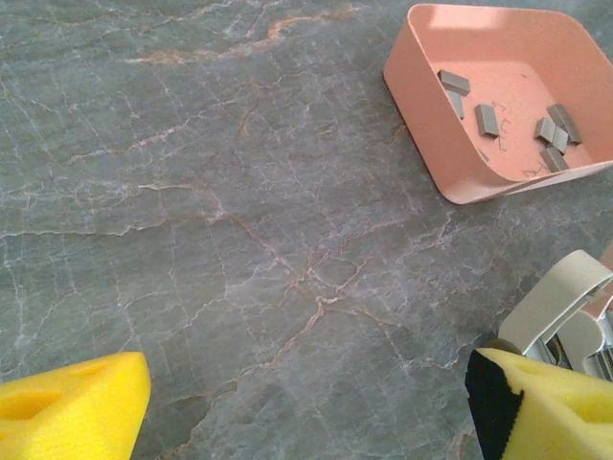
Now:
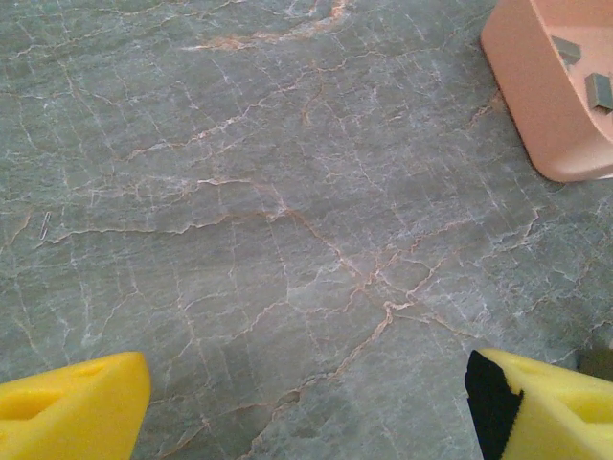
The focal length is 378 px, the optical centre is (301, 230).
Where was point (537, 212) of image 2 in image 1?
[450, 216]
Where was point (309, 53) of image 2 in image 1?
[247, 70]
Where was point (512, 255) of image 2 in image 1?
[429, 253]
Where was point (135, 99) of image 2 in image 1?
[74, 106]
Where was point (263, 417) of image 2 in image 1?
[202, 407]
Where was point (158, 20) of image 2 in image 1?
[99, 32]
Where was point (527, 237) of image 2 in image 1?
[441, 237]
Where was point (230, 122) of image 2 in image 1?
[170, 131]
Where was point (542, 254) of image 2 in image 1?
[454, 252]
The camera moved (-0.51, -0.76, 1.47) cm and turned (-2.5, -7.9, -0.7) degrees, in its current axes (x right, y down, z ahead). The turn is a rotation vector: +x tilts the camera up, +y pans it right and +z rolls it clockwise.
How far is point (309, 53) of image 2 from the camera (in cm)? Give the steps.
Match in image 1: (247, 70)
Lens distortion: small
Corrected for the turn = (247, 70) rotated by (2.5, 7.9, 0.7) degrees = (301, 52)
Disparity in x = 301 − 309 = -8 px, too small to triangulate
Depth ≈ 21.3 cm
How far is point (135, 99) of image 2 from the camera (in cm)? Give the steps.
Match in image 1: (74, 106)
Lens distortion: small
Corrected for the turn = (74, 106) rotated by (2.5, 7.9, 0.7) degrees = (139, 94)
Disparity in y = 94 − 99 = -5 px, too small to triangulate
Depth ≈ 18.2 cm
